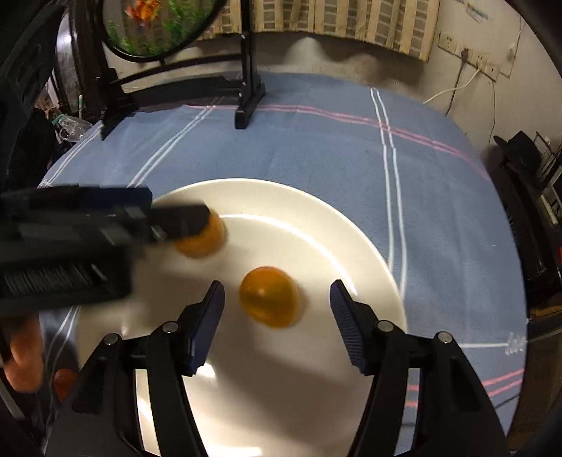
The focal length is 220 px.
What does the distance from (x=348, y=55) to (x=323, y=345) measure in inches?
38.68

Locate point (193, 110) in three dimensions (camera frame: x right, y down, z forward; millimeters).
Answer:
(-161, -227, 343)

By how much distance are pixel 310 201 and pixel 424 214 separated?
130 millimetres

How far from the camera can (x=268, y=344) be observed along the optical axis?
13.9 centimetres

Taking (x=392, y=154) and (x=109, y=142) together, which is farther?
(x=109, y=142)

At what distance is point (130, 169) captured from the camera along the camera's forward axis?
0.820ft

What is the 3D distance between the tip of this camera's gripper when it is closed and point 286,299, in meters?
0.008

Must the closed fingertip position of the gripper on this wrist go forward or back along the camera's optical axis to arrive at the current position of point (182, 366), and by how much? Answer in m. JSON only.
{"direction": "back", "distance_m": 0.070}

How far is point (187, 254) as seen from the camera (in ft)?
0.55

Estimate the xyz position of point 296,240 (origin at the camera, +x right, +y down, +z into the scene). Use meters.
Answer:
(0.015, 0.008, 0.174)

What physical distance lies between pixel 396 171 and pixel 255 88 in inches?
10.61

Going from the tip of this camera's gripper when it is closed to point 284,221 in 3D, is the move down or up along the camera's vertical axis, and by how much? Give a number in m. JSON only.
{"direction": "up", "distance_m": 0.043}

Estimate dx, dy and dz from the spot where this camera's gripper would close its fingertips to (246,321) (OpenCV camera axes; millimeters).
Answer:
(-24, 31, 19)

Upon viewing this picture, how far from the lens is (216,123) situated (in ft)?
1.03

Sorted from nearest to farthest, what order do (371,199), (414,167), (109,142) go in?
1. (371,199)
2. (414,167)
3. (109,142)

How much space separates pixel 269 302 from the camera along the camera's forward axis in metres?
0.13

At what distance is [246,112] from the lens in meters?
0.29

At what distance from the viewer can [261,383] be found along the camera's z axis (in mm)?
123

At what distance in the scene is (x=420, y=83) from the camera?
60.6 cm

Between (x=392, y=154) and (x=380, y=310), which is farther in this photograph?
(x=392, y=154)

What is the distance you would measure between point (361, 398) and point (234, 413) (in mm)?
89

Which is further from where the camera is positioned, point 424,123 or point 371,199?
point 424,123

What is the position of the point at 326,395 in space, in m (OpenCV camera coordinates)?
(0.033, 0.115, 0.114)

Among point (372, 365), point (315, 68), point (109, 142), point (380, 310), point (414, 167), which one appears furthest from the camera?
point (315, 68)

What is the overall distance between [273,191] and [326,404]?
0.17m

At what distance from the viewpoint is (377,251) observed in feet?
0.48

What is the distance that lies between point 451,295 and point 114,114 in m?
0.66
